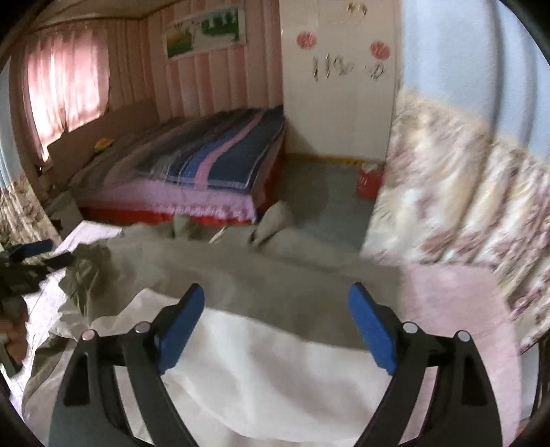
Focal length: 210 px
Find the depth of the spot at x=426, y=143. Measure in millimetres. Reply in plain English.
Approximately 229 millimetres.

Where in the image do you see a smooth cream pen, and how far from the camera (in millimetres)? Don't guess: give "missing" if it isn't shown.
missing

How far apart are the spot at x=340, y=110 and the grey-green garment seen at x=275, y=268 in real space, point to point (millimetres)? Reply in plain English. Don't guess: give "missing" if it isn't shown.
I'd say 2262 millimetres.

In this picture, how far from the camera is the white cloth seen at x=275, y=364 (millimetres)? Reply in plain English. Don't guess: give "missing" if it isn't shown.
Close to 138 millimetres.

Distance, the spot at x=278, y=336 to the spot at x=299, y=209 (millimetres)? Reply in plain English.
My estimate is 1531 millimetres.

